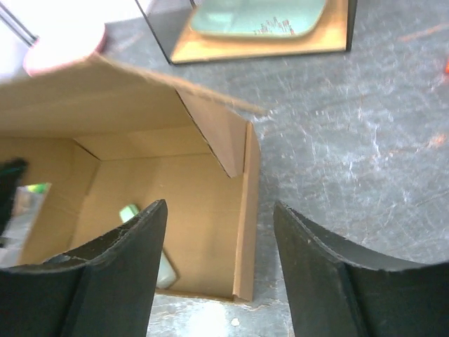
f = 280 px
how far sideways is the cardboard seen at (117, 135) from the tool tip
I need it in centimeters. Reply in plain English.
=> Just about 13 centimetres left.
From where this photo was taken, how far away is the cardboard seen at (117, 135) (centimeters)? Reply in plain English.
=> Depth: 35 centimetres.
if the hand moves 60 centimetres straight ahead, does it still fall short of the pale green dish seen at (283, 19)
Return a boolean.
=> False
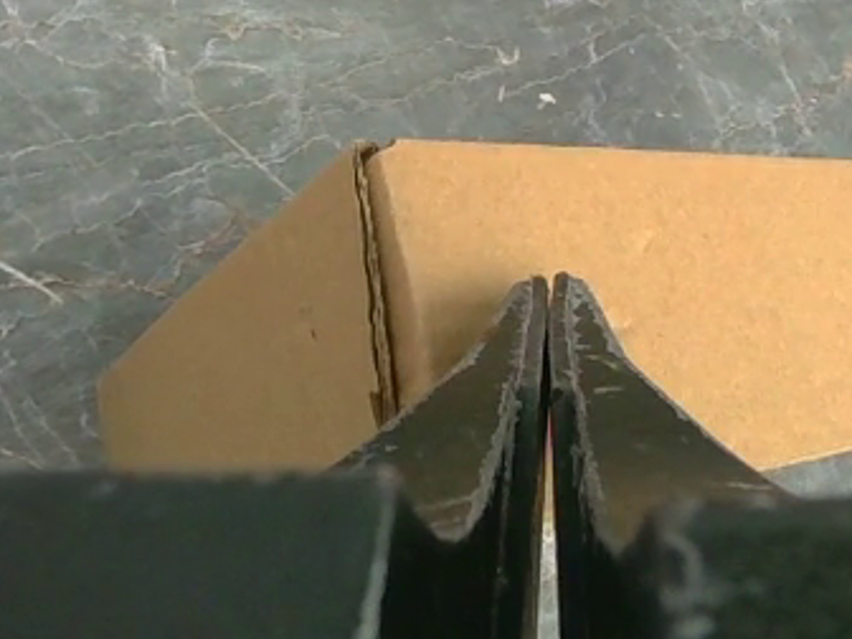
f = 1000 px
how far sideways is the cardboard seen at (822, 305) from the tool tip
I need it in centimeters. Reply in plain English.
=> Just about 5 centimetres right.
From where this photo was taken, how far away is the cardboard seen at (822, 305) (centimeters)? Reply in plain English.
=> Depth: 19 centimetres.
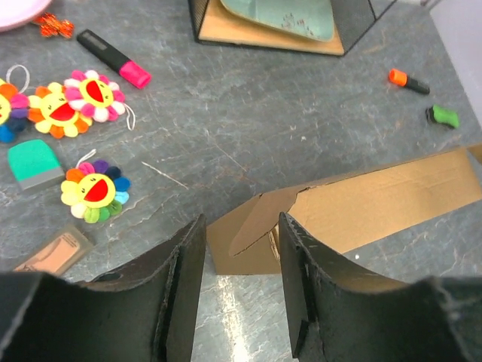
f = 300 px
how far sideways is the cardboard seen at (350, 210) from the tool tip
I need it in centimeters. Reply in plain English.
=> Just about 9 centimetres right.
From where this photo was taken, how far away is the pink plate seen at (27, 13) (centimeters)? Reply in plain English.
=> Depth: 36 centimetres.
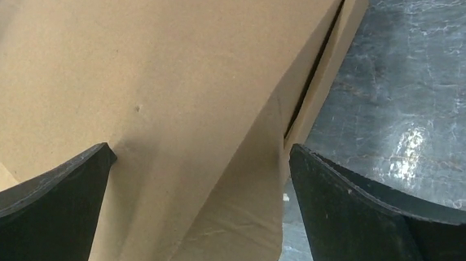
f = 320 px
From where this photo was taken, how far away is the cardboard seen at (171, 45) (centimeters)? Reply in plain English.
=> Depth: 16 centimetres.
